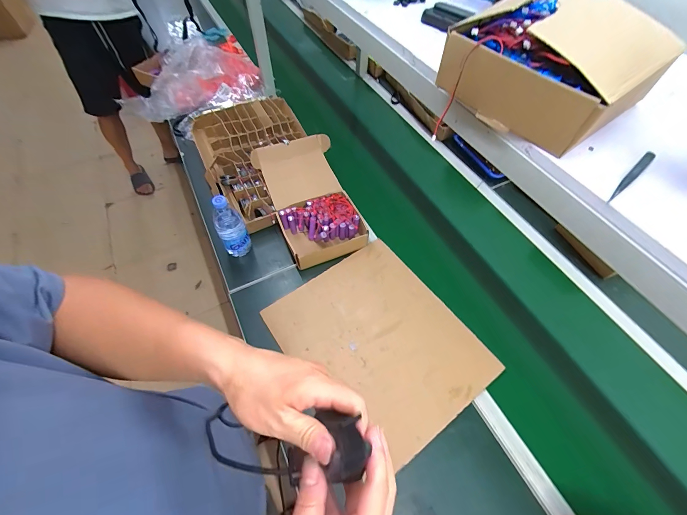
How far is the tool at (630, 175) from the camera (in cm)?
34.9
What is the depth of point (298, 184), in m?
0.870
